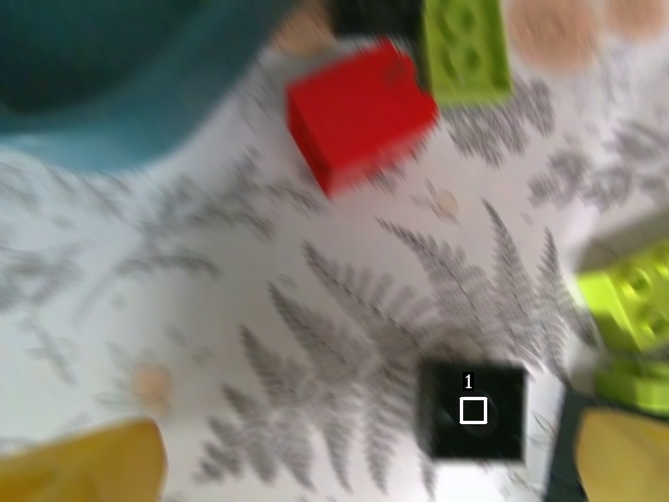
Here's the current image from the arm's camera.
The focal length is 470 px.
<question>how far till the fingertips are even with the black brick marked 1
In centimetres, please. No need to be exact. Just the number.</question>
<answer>5</answer>
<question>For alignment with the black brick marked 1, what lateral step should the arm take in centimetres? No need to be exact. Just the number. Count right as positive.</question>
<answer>+3</answer>
